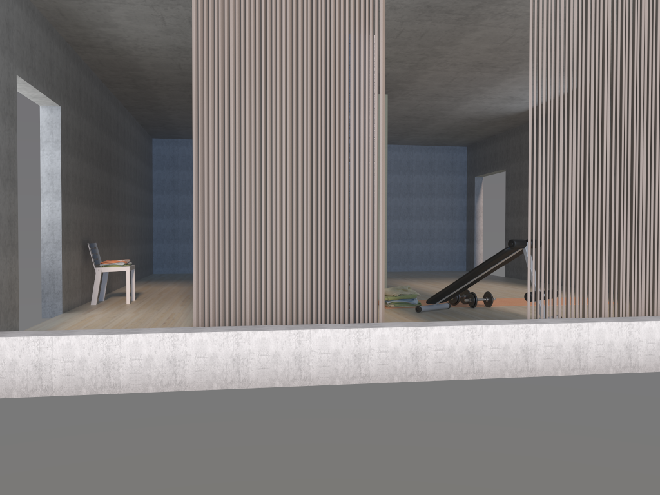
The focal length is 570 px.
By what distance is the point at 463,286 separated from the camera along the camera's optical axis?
18.5 ft

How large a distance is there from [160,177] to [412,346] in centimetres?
954

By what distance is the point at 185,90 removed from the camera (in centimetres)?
782

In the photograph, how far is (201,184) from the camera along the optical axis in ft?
10.6

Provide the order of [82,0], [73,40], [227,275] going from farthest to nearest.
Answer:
[73,40] → [82,0] → [227,275]

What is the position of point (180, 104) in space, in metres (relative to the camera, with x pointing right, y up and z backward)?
(-2.27, 2.17, -8.67)

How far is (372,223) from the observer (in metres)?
3.43

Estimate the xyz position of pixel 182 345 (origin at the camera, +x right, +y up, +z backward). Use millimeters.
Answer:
(-785, -522, -3033)

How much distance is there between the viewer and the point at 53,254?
5.68 m

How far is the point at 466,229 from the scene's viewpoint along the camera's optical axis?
41.8 ft

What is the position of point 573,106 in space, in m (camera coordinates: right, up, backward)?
(1.53, 0.89, -3.59)

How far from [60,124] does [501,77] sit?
16.8ft

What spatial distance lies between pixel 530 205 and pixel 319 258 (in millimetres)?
1359

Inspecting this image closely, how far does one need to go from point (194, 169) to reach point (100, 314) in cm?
306

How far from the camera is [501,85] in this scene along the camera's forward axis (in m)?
7.54

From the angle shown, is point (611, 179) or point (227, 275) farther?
point (611, 179)

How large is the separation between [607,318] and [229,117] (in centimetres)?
261

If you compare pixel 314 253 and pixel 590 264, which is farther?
pixel 590 264

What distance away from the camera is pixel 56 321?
5187 mm

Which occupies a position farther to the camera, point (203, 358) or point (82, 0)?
point (82, 0)

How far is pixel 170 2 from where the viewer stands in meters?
4.87

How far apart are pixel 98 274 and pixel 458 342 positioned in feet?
15.1

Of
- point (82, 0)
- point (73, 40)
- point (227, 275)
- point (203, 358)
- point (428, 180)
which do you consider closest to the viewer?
point (203, 358)
